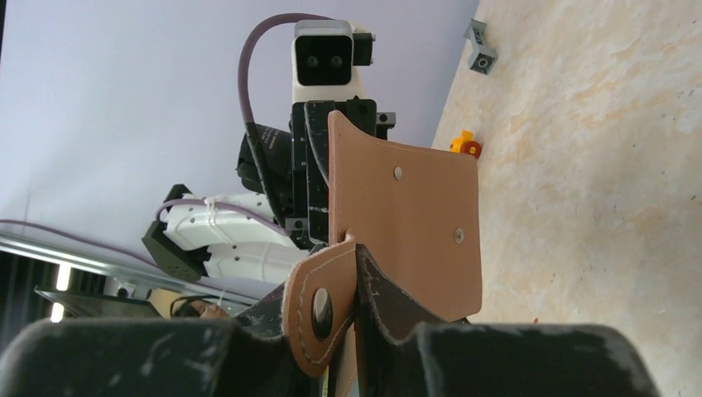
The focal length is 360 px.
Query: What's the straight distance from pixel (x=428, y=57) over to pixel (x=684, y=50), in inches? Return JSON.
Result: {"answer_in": 22.8}
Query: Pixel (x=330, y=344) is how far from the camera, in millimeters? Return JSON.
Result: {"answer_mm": 92}
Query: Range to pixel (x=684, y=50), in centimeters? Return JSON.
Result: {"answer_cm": 24.6}
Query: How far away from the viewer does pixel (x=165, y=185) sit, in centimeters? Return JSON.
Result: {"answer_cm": 81.3}
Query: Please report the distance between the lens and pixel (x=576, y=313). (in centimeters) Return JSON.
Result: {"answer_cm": 27.5}
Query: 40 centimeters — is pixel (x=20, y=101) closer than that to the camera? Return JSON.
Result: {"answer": false}
